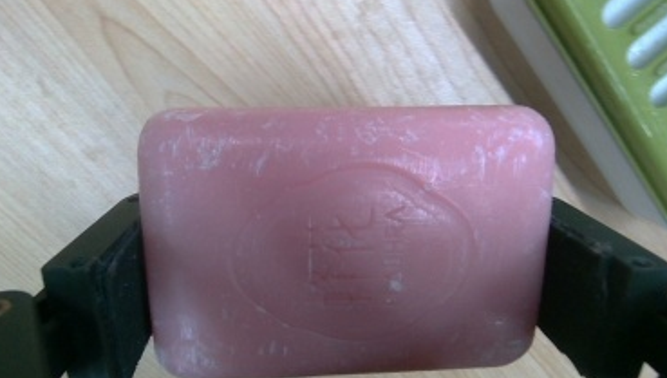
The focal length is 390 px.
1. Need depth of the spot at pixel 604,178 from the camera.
6.3 inches.
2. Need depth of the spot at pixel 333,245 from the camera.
2.6 inches.
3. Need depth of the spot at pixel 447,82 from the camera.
5.7 inches.
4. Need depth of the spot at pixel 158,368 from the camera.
6.6 inches.
